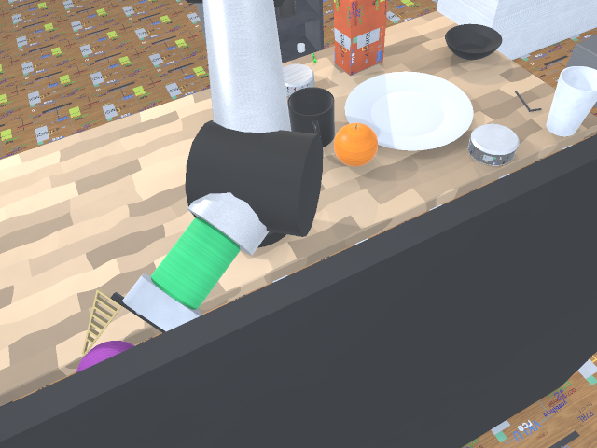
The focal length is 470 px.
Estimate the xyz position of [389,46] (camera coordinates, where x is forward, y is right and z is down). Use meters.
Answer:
(1.141, 0.222, -0.433)

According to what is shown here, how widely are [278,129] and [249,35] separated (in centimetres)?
11.0

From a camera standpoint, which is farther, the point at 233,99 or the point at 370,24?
the point at 370,24

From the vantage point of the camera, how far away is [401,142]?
906 millimetres

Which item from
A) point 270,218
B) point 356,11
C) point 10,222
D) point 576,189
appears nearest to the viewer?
point 576,189

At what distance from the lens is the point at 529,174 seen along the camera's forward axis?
1.158 ft

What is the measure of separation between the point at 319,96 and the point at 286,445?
649 mm

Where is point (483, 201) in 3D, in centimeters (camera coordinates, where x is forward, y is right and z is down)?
(33.9, 13.4, -1.7)

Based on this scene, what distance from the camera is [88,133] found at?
3.310ft

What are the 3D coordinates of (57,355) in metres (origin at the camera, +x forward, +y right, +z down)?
(0.688, -0.355, 0.193)

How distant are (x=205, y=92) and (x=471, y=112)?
0.581m

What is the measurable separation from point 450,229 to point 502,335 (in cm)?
36.0

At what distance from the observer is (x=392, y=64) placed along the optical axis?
1.091 m

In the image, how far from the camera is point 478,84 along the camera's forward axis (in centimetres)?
102.1

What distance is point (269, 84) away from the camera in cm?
49.1

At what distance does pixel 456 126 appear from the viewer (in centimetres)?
92.2

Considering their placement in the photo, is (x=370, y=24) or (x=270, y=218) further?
(x=370, y=24)

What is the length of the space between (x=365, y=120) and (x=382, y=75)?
15.4 cm

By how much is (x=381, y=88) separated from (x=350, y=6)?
0.587ft

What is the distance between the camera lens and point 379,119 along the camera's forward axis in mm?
966

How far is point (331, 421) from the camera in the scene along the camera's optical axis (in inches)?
20.80

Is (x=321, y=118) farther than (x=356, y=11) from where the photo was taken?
No

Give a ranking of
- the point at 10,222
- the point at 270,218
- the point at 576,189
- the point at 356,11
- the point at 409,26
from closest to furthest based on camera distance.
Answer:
the point at 576,189 → the point at 270,218 → the point at 10,222 → the point at 356,11 → the point at 409,26
